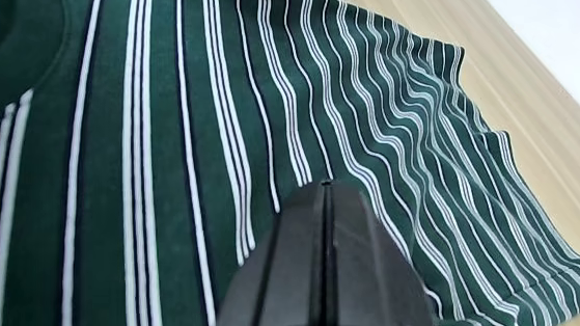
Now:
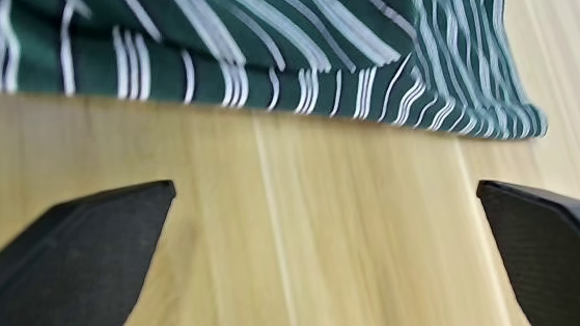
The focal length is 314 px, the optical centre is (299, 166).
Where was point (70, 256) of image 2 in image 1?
on the gripper
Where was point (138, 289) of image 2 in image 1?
on the gripper
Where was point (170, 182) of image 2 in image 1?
moved
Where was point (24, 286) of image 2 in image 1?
on the gripper
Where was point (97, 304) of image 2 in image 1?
on the gripper
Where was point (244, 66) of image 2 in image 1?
moved
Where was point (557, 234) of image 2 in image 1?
on the gripper
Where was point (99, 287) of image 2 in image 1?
on the gripper
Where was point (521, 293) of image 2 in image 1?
on the gripper
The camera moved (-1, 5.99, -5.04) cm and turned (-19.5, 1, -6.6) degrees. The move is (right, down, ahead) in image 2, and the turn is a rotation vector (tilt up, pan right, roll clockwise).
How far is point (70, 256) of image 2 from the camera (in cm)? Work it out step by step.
In image 1: it moves with the camera, so can't triangulate
Depth ≈ 5.9 cm
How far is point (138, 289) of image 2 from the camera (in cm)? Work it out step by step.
In image 1: it moves with the camera, so can't triangulate
Depth ≈ 8.2 cm
